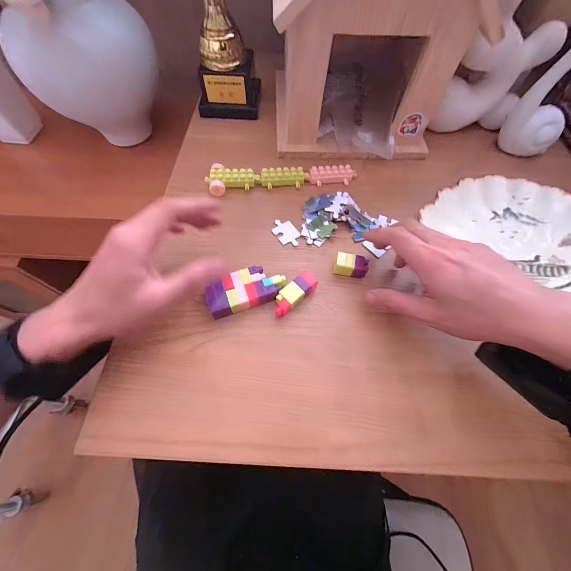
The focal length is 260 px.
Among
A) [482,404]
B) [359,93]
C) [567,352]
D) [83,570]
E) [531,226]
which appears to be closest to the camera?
[567,352]

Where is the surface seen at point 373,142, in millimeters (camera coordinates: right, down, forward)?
(132, -213, 388)

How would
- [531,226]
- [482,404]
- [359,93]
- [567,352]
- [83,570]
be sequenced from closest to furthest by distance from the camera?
[567,352] → [482,404] → [531,226] → [359,93] → [83,570]

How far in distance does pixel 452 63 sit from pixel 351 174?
15.6 centimetres

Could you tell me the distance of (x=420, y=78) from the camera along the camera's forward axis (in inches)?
12.52

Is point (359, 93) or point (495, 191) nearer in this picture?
point (495, 191)

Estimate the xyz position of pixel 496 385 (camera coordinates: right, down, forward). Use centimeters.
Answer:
(21.0, 10.0, 26.0)

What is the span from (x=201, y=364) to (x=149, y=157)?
1.678ft

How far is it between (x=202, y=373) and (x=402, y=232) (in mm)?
235

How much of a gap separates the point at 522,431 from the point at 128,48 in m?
0.74

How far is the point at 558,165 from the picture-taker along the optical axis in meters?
0.41

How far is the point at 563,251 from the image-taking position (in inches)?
12.70

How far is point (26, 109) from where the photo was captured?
0.50 meters

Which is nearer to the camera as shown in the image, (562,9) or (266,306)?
(266,306)

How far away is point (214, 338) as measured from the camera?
266 millimetres

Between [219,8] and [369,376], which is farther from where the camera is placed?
[219,8]

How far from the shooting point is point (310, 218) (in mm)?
338

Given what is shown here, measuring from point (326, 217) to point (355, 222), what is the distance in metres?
0.04

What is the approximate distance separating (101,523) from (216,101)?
1282 mm

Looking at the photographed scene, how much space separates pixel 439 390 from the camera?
26.0 centimetres

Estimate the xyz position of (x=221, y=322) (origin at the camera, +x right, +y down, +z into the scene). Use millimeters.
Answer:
(-67, 38, 272)

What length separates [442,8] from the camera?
264 millimetres

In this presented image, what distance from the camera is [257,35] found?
41.1cm
